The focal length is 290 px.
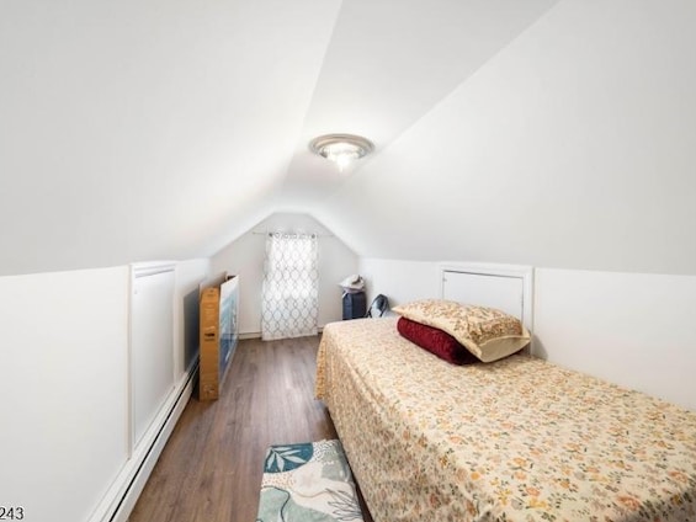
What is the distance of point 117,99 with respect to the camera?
0.64 meters

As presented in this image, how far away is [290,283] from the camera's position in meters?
4.50

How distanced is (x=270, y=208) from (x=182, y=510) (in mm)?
2918

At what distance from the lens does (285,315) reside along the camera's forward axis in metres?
4.49

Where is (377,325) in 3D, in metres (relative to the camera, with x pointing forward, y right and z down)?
(2.34, 0.24, 0.52)

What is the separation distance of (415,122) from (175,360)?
2.49 meters

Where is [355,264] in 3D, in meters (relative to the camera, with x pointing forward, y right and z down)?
(4.90, 0.14, 0.05)

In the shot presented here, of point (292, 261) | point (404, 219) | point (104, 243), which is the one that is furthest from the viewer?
point (292, 261)

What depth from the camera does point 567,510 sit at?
64 centimetres

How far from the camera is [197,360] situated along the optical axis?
10.2ft

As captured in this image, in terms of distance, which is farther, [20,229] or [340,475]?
[340,475]

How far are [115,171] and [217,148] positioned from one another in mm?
442

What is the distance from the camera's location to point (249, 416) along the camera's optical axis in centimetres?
234

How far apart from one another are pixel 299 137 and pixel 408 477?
1641mm

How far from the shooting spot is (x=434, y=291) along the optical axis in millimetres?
2694

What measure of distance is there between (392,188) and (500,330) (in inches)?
45.5

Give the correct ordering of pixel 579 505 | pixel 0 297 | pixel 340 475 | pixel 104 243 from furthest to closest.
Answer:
1. pixel 340 475
2. pixel 104 243
3. pixel 0 297
4. pixel 579 505

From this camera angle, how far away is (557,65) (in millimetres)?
865

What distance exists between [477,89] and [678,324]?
1.20 m

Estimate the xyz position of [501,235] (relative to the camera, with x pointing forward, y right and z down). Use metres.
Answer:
(1.67, 0.89, -0.15)

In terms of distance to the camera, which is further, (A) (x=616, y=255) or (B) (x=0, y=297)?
(A) (x=616, y=255)

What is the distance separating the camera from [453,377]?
1.39 m
